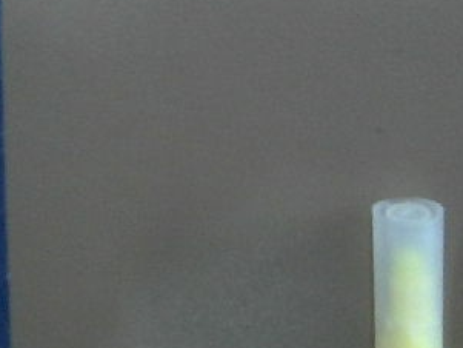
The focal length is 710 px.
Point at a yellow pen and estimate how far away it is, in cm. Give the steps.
Position in the image: (409, 225)
Edge pixels: (376, 321), (442, 321)
Size in the image = 442 - 376 = 66 px
Real size: about 1.5 cm
Distance = focal length * real size / size in the image = 710 * 1.5 / 66 = 16.1 cm
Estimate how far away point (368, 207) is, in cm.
17.0
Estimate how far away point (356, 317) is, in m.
0.176
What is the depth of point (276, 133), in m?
0.167
